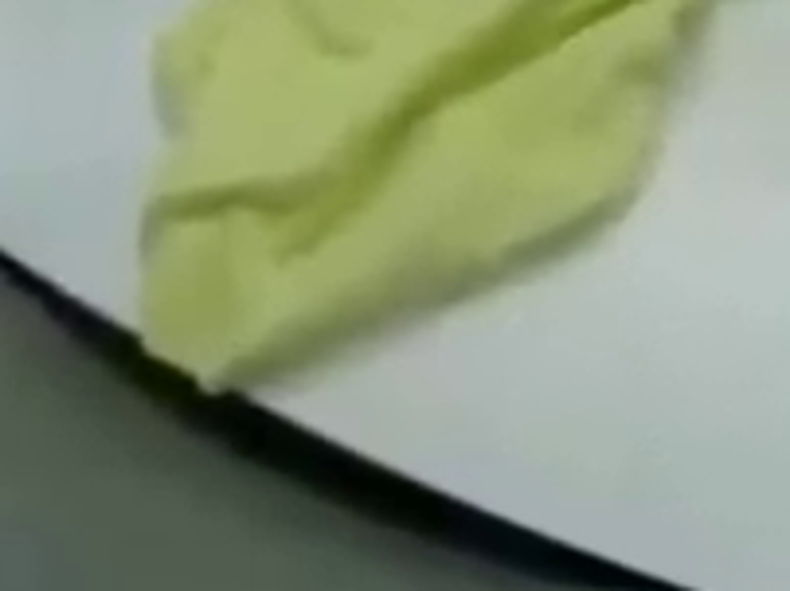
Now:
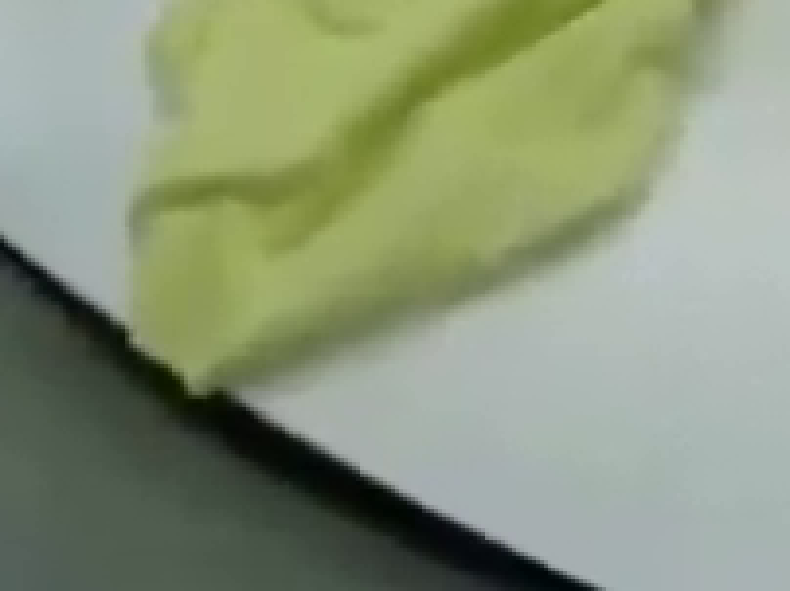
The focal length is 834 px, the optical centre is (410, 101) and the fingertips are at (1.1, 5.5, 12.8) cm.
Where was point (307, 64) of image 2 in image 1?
[307, 84]
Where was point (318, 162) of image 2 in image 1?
[327, 171]
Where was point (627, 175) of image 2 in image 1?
[616, 181]
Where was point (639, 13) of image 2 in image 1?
[623, 35]
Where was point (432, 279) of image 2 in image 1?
[433, 279]
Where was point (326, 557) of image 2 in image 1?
[334, 546]
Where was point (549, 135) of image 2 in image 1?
[543, 142]
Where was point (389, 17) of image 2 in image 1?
[385, 41]
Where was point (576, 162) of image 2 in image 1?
[570, 166]
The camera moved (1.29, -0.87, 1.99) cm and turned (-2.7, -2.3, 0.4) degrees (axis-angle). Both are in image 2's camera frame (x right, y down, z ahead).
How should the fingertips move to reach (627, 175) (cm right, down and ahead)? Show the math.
Same point in image 1: (616, 181)
Lens distortion: small
With the camera's turn undone = (616, 181) rotated by (2.7, 2.3, -0.4) degrees = (652, 141)
Disparity in y = 141 - 175 = -34 px
Pixels from centre = 141 - 101 = 40 px
Depth = (focal length × move down - pixels from centre × move ahead) / disparity = (834 × (-0.87) - 40 × 1.99) / (-34) = (-725.58 - 79.6) / (-34) = -805.18 / (-34) = 23.7 cm
Right of the camera = (x - centre x) × depth / focal length = (627 - 410) × 23.7 / 834 = 6.2 cm
Down from the camera = (y - centre y) × depth / focal length = (175 - 101) × 23.7 / 834 = 2.1 cm
From the fingertips = (right, down, depth) - fingertips = (6.2, 2.1, 23.7) - (1.1, 5.5, 12.8) = (5.1, -3.4, 10.9) cm
Between the fingers? no
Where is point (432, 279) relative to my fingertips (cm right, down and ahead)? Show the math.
Same point in image 1: (433, 279)
Lens distortion: small
With the camera's turn undone = (433, 279) rotated by (2.7, 2.3, -0.4) degrees = (467, 238)
Disparity in y = 238 - 279 = -41 px
Pixels from centre = 238 - 101 = 137 px
Depth = (focal length × move down - pixels from centre × move ahead) / disparity = (834 × (-0.87) - 137 × 1.99) / (-41) = (-725.58 - 272.63) / (-41) = -998.21 / (-41) = 24.3 cm
Right of the camera = (x - centre x) × depth / focal length = (432 - 410) × 24.3 / 834 = 0.6 cm
Down from the camera = (y - centre y) × depth / focal length = (279 - 101) × 24.3 / 834 = 5.2 cm
From the fingertips = (right, down, depth) - fingertips = (0.6, 5.2, 24.3) - (1.1, 5.5, 12.8) = (-0.5, -0.3, 11.5) cm
Between the fingers? no
